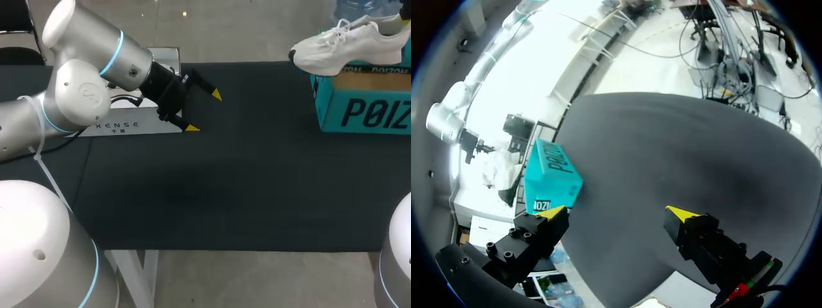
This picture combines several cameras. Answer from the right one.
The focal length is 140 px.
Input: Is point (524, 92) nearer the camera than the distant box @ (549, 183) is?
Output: no
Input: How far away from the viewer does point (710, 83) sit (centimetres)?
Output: Depth: 71.6 cm.
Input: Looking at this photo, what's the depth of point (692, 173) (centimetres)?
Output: Somewhere near 24.4 cm.
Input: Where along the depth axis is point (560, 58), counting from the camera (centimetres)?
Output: It's 221.8 cm away.
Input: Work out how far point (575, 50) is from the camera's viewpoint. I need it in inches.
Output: Somewhere near 79.7 in.
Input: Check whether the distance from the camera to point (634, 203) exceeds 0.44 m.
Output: no
